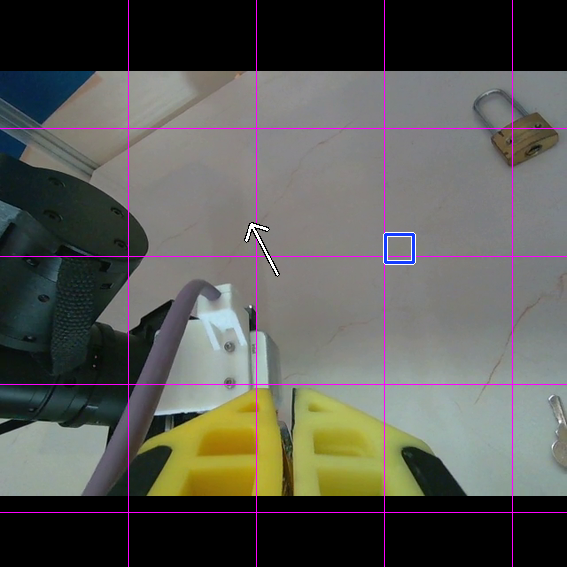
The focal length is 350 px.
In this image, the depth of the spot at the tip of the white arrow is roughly 0.385 meters.
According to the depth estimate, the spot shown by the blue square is 0.266 meters from the camera.
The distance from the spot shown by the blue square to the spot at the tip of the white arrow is 0.175 meters.
